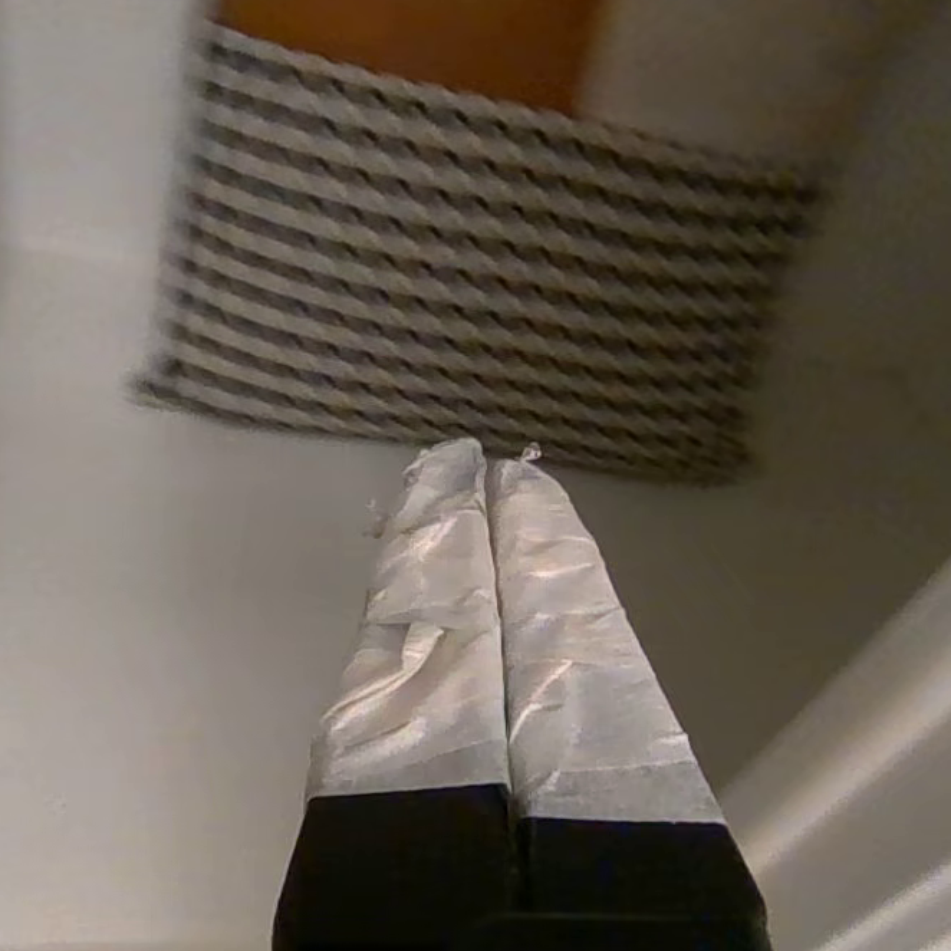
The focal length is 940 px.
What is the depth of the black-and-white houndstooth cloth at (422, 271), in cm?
69.6
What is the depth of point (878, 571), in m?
0.68
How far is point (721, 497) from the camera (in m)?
0.71
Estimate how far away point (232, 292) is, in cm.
65.9
